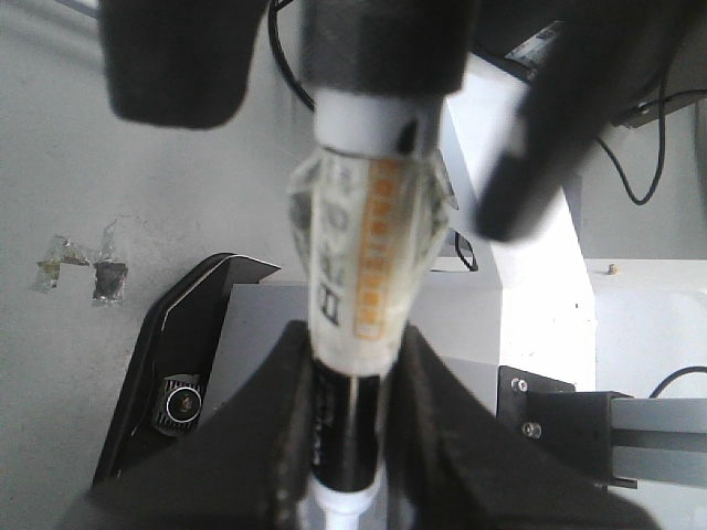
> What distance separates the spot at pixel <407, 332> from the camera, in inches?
It's about 4.3 inches away.
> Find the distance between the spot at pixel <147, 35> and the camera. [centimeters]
Maybe 8.0 centimeters.
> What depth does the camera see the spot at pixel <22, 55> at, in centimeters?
The spot at pixel <22, 55> sits about 95.3 centimeters away.
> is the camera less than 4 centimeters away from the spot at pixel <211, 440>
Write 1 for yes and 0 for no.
0
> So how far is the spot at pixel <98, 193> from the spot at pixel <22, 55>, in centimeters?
Somewhere around 27.0 centimeters.
